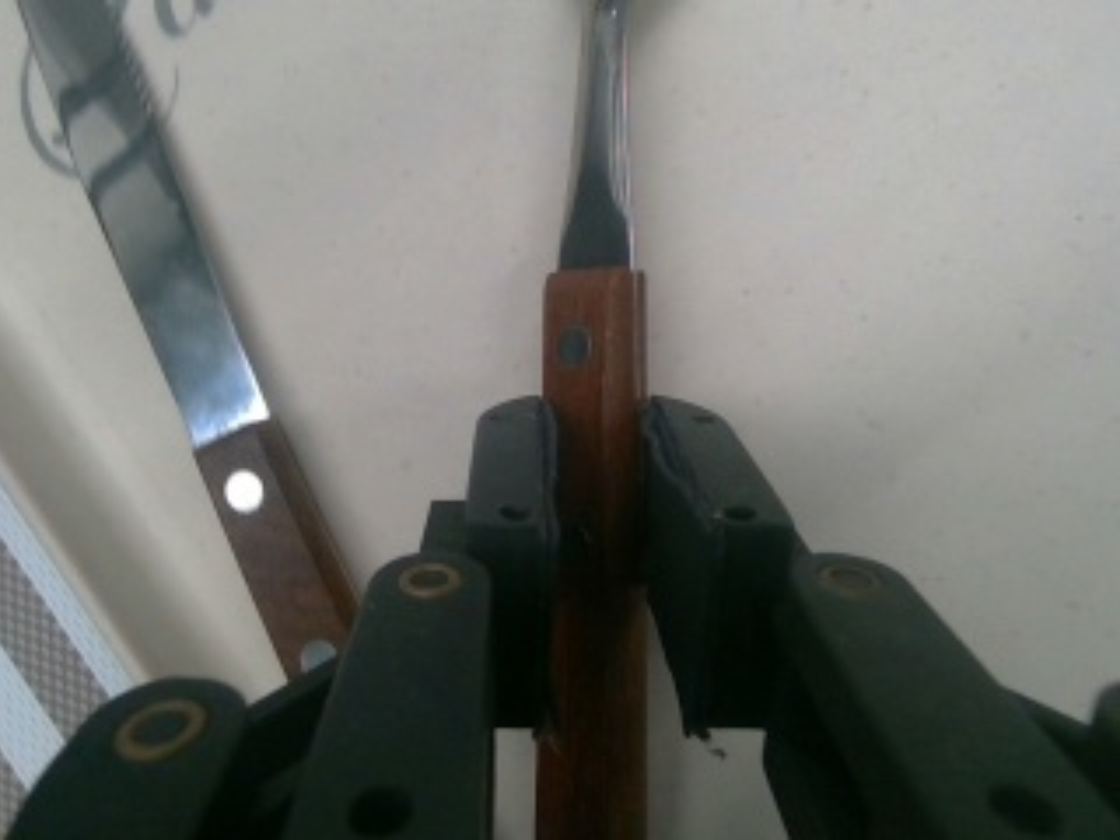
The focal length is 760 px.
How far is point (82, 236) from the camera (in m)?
0.128
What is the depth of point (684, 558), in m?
0.078
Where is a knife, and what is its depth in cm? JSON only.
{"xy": [285, 547], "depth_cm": 11.6}
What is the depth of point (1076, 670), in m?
0.109
